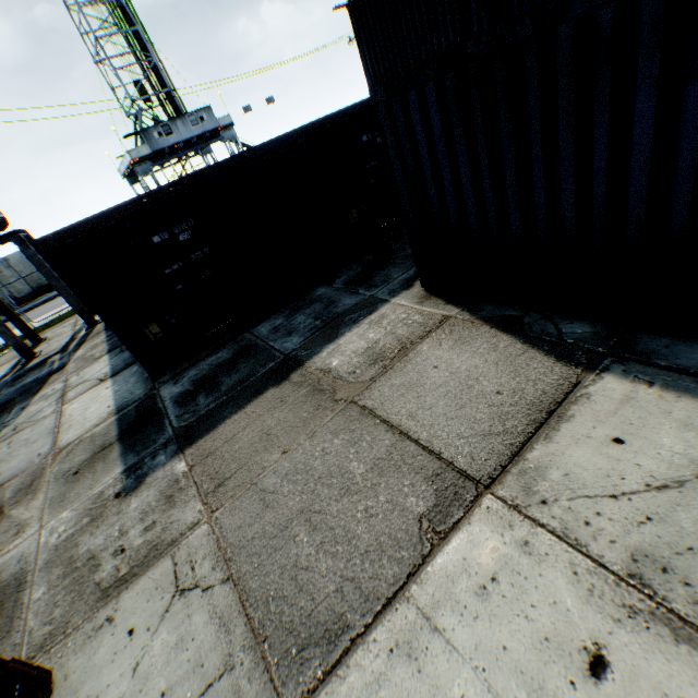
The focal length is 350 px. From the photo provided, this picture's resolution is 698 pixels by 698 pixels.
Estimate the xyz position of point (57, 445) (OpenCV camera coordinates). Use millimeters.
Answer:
(-5270, 1744, 6305)

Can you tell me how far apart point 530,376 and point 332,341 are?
3.07 m

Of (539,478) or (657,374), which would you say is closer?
(539,478)

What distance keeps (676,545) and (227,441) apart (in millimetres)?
4447

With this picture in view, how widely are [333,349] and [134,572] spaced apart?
3.60 metres

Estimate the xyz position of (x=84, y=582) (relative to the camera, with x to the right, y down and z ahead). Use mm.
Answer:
(-2744, 2427, 3621)

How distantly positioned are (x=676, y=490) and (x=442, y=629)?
1.90 m

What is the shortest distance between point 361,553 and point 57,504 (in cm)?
467

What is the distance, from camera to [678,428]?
278 cm

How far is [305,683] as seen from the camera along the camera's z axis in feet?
7.60

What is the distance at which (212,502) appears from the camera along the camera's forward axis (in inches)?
153

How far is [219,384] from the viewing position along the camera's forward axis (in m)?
5.99

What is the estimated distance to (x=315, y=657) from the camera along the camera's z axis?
2.41 meters

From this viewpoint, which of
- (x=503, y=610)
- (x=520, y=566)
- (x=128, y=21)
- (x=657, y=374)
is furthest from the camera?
(x=128, y=21)

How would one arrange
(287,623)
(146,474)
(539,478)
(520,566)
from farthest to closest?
(146,474), (539,478), (287,623), (520,566)

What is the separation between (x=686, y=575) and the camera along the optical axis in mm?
2088

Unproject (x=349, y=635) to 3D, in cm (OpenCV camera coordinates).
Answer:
(0, 200, 244)

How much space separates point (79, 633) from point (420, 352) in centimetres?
454

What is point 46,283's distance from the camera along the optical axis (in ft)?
88.6

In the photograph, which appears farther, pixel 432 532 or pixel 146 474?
pixel 146 474

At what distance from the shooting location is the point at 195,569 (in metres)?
3.29

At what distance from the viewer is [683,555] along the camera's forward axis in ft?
7.10
